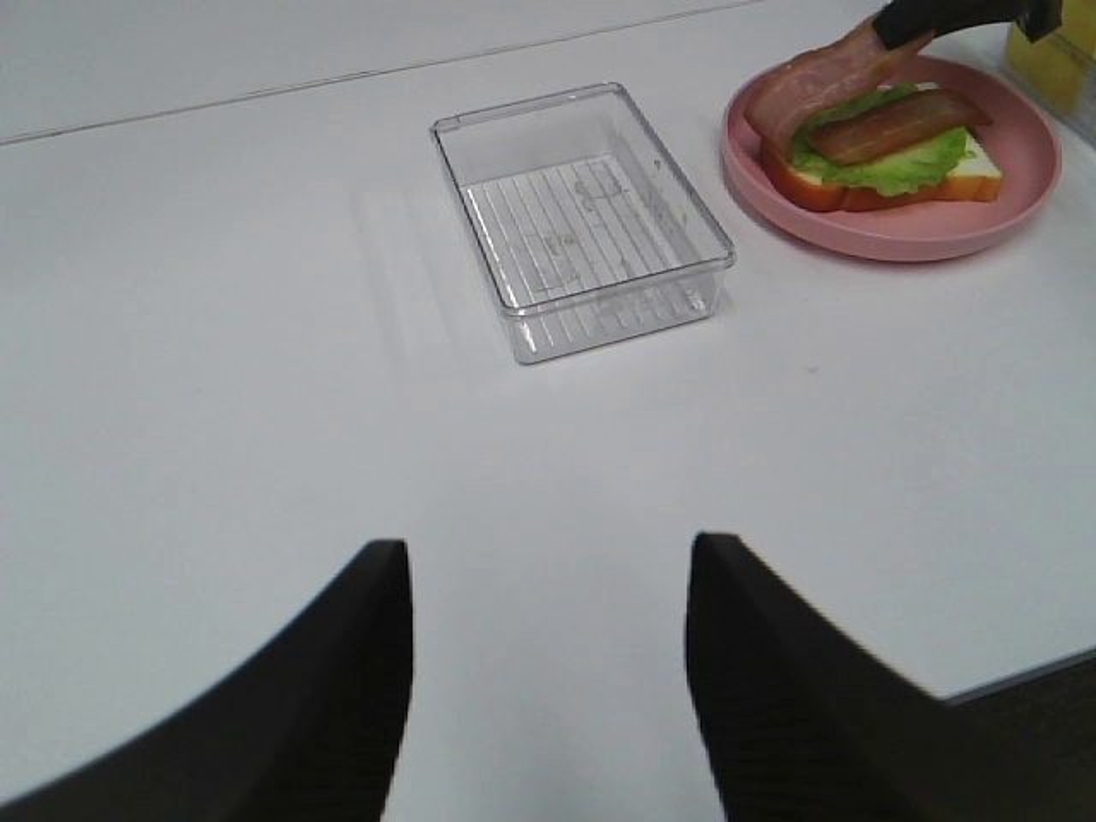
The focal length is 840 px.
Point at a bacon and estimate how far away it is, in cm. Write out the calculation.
Pixel: (862, 137)
Edge pixels: (815, 150), (969, 102)
Span in the image = sqrt((969 - 815)^2 + (150 - 102)^2) = 161 px
True span: about 10.7 cm
Depth = focal length * true span / span in the image = 840 * 10.7 / 161 = 55.8 cm
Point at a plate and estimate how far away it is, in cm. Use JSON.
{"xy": [918, 232], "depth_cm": 52.6}
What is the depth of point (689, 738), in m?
0.341
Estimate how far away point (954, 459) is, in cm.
42.3
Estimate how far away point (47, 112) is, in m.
0.672
